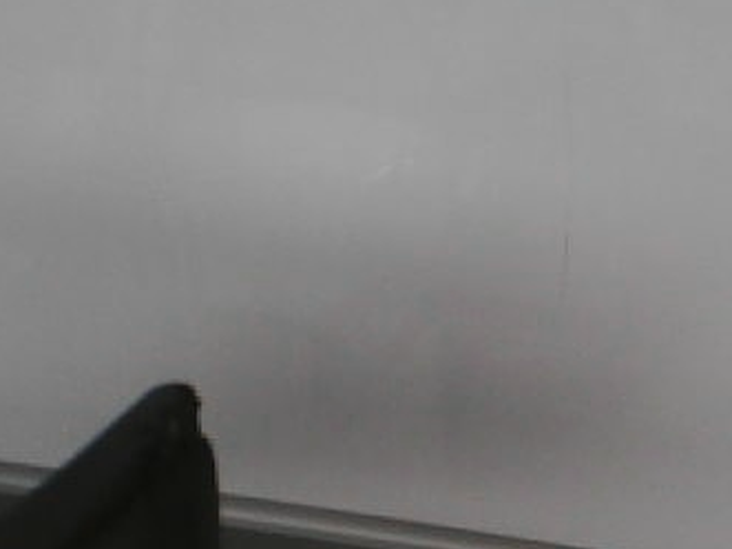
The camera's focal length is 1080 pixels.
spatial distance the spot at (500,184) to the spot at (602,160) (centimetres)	3.0
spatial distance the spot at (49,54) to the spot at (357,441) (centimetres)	15.7
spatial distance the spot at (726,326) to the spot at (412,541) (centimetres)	14.0
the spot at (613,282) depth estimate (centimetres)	31.9
